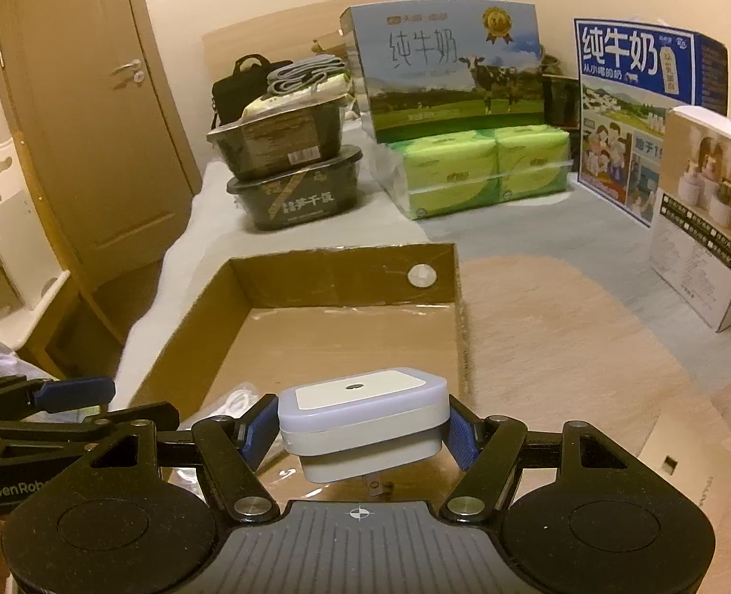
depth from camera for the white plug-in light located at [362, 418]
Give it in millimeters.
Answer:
103 millimeters
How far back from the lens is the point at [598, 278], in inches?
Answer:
13 inches
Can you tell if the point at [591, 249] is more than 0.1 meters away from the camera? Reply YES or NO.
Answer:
YES
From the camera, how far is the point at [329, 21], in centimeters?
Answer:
118 centimeters
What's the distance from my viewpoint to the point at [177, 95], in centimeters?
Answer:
127 centimeters
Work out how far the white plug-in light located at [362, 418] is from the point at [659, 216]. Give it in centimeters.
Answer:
38 centimeters
